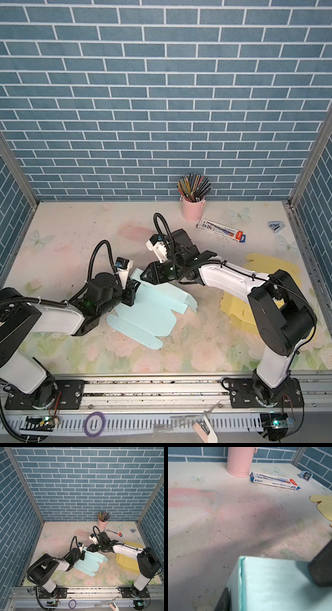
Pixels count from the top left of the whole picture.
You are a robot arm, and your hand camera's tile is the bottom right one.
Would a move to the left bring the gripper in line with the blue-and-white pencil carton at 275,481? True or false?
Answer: false
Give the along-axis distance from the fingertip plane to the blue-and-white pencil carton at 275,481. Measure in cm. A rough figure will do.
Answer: About 34 cm.
